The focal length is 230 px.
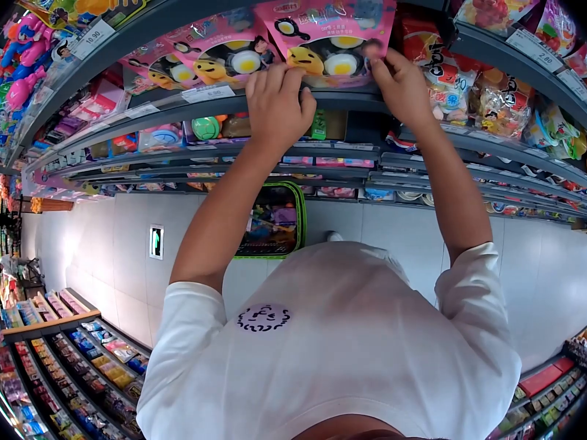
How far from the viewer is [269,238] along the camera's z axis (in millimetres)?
1316

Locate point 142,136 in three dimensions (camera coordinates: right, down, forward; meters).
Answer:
(-0.548, -0.304, 0.651)

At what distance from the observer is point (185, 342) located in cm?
22.0

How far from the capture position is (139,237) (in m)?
1.619

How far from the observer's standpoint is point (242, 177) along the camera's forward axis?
0.305 meters

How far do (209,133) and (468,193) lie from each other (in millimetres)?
621

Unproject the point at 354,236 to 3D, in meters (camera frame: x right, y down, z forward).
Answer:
(0.374, 0.100, 1.357)

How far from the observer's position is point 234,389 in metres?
0.170

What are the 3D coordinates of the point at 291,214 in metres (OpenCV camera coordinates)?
(-0.014, -0.033, 1.328)

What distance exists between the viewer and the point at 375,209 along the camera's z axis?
129.8 cm

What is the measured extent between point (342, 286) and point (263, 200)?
1160 millimetres

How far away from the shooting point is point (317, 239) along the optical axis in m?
1.424

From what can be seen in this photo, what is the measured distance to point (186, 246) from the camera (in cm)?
30.5

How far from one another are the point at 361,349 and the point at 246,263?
84.9 centimetres

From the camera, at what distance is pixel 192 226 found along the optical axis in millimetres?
314

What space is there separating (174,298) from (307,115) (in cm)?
31.5

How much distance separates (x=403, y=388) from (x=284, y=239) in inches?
46.25
